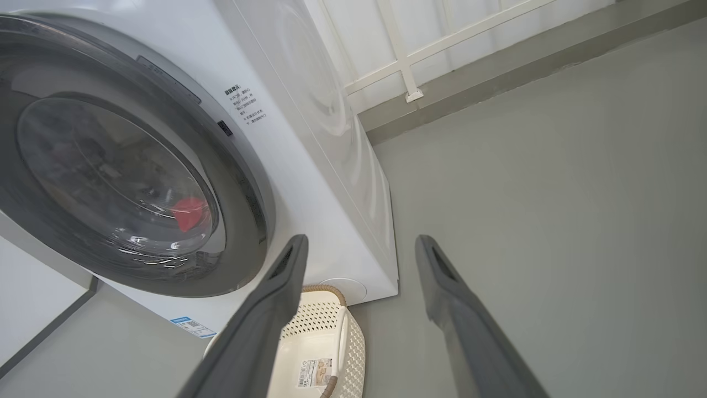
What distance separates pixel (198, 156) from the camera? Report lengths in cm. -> 33.0 cm
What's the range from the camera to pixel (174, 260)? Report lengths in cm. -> 52.1 cm
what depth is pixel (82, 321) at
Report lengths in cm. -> 128.7 cm
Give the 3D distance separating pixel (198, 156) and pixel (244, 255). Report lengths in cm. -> 17.6 cm
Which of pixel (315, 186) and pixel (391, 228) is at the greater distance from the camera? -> pixel (391, 228)
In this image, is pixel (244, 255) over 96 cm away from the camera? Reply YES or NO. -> NO
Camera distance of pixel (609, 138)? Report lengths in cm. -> 64.7 cm
